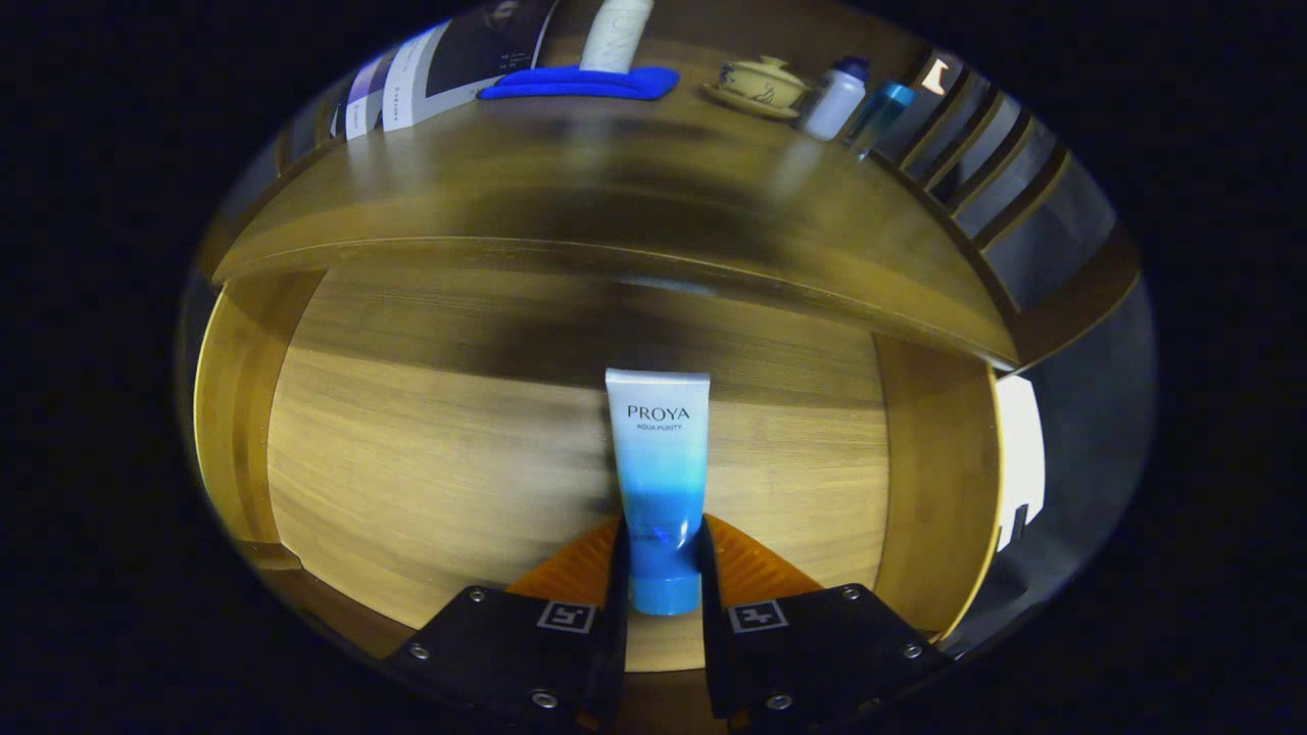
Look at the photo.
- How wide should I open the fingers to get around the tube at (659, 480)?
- About 3.3 cm across.
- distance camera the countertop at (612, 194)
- Roughly 9.2 cm from the viewpoint.
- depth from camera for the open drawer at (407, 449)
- 15.3 cm, roughly.
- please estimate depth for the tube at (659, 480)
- Its depth is about 11.9 cm.
